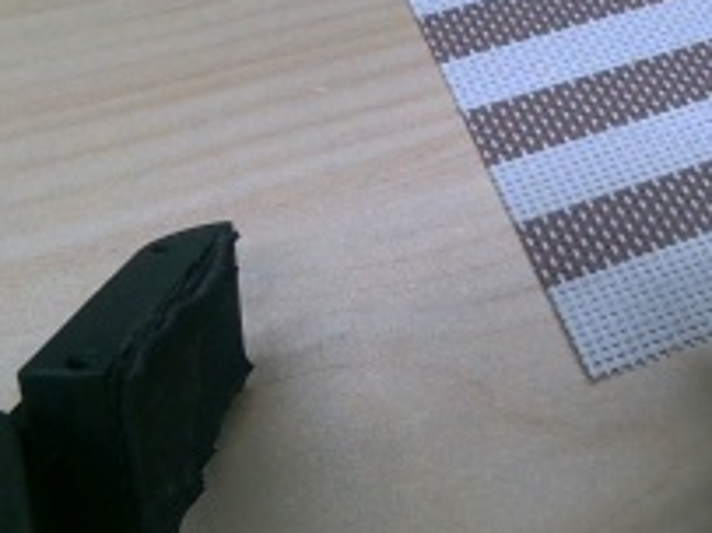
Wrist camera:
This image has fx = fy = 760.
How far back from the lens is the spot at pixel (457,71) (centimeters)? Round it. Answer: 13cm.
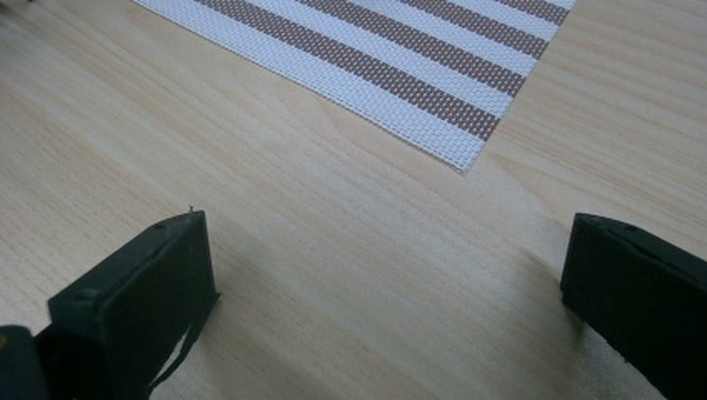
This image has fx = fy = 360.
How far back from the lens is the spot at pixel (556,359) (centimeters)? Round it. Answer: 9cm.
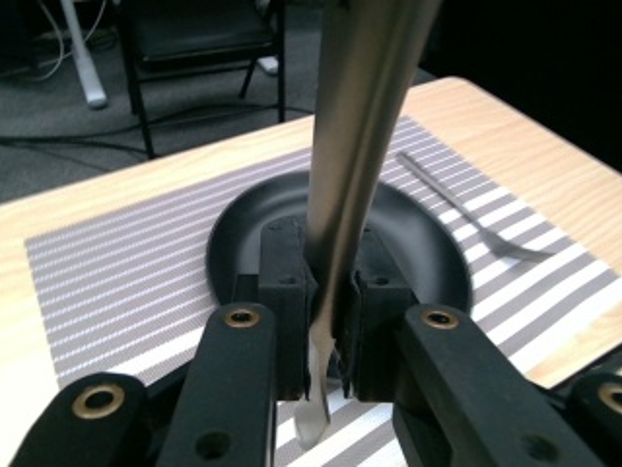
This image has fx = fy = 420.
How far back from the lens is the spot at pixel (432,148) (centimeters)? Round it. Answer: 50cm.
